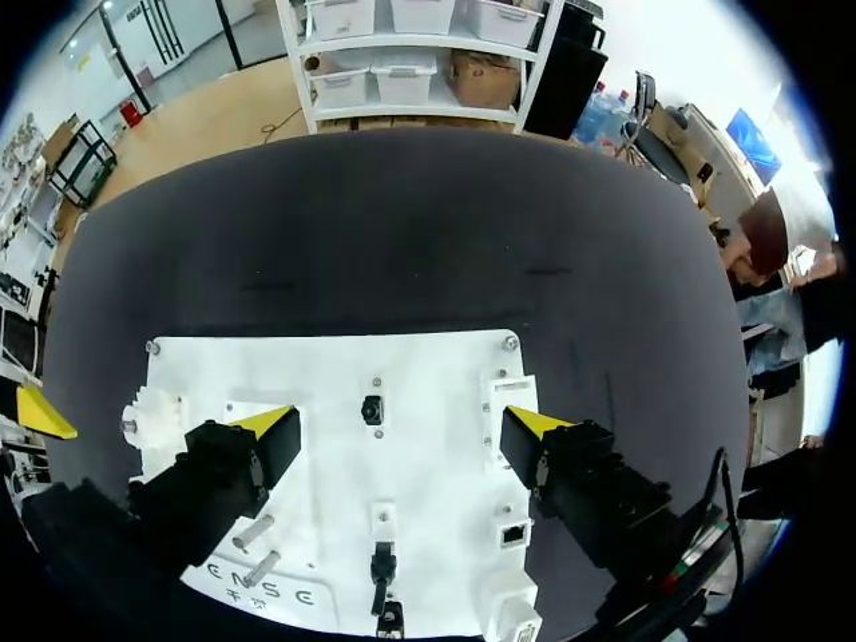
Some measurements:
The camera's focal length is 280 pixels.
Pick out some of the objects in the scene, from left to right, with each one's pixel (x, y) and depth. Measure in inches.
1. white plastic bin: [340, 88], 38.1 in
2. white task board: [400, 435], 6.2 in
3. plastic water bottle: [587, 129], 46.8 in

